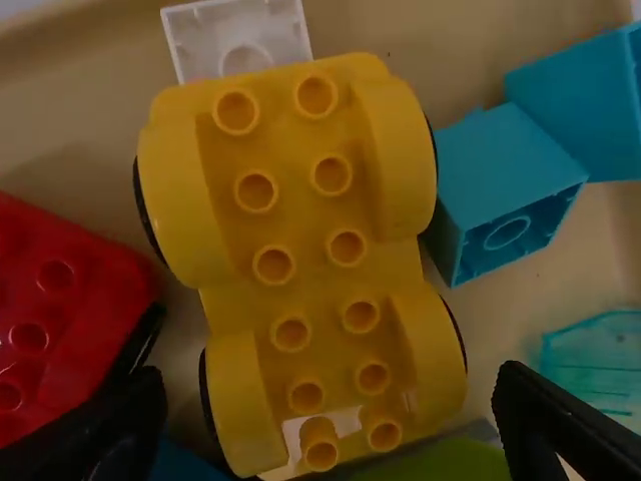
What is the up/down distance the TCP must travel in the tool frame to align with the red studded block at (60, 311)?

up 1.9 cm

In the image from the wrist camera, what shift lines the gripper up on the whitish block at (235, 39)?

left 2.3 cm, then up 7.6 cm

Which direction and how far sideways to align the fingertips with the red studded block at (60, 311)?

left 6.3 cm

Teleop check — nudging the hand 1.9 cm forward, would it still be short of the whitish block at (235, 39)? True or false?

true

